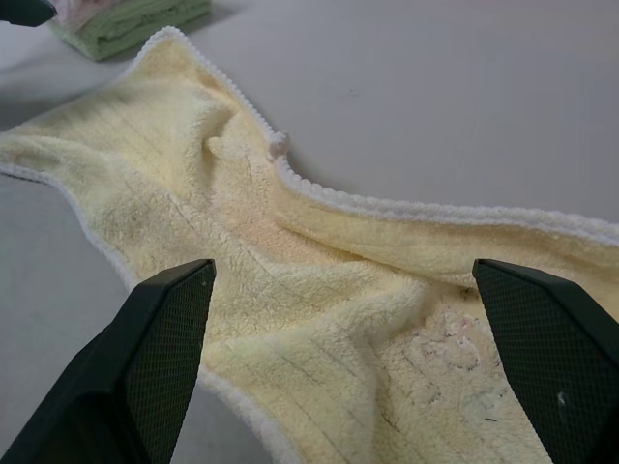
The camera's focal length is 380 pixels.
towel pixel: 319,291
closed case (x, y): not in the image
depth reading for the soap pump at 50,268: not in view
